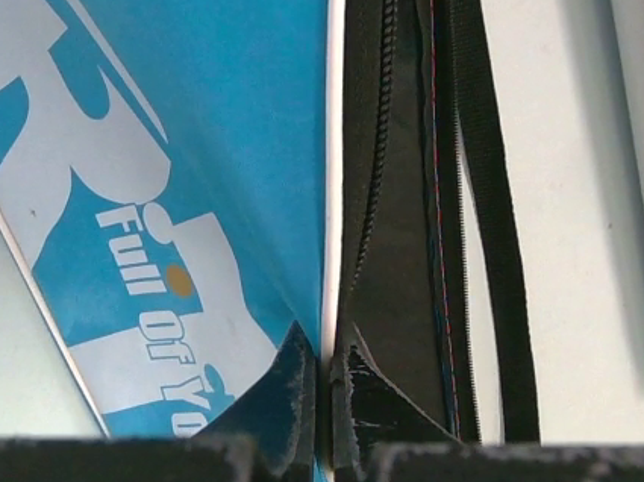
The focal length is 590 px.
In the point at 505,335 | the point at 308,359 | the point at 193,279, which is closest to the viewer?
the point at 308,359

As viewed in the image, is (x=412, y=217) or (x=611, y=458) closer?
(x=611, y=458)

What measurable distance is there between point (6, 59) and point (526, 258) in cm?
24.9

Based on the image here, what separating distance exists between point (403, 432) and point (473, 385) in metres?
0.22

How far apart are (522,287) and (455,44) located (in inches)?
4.91

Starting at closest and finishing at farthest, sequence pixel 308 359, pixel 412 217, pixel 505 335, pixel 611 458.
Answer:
pixel 611 458
pixel 308 359
pixel 412 217
pixel 505 335

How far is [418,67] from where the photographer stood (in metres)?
0.26

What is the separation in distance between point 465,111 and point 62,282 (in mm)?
189

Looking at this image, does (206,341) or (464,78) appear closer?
(206,341)

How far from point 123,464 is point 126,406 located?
0.20m

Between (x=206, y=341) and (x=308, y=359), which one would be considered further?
(x=206, y=341)

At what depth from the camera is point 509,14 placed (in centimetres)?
30.7

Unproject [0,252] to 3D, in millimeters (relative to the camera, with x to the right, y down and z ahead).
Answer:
(-116, 4, 216)

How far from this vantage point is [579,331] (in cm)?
32.2

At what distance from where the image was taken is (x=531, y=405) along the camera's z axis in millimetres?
303

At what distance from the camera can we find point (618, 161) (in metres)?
0.33

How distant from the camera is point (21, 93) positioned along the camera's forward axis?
0.20 m

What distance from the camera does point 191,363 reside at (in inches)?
7.89

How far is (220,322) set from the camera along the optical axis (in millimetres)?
187

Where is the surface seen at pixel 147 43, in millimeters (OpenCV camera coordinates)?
(-45, -51, 155)

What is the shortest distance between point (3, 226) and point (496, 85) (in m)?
0.23

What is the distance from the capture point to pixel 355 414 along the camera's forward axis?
0.09 metres

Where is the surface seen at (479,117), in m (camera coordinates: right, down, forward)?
(0.075, -0.059, 0.282)
